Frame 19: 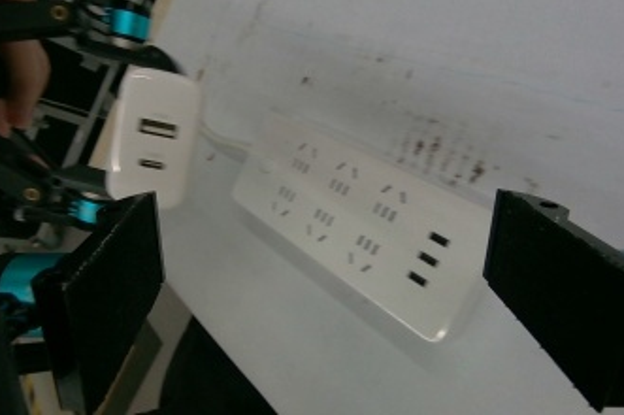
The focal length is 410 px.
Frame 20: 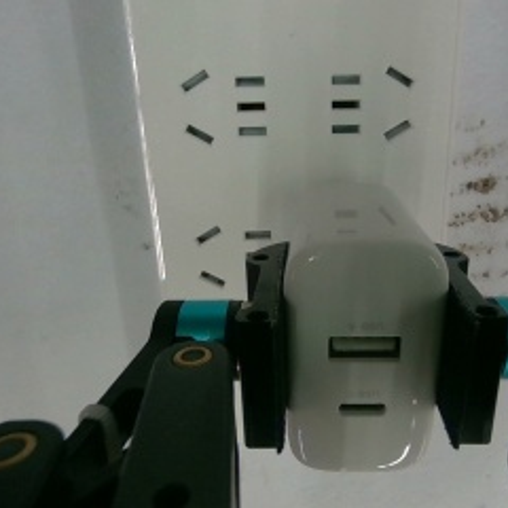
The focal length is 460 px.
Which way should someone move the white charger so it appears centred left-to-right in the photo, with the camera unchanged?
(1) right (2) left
2
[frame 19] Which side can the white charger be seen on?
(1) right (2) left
2
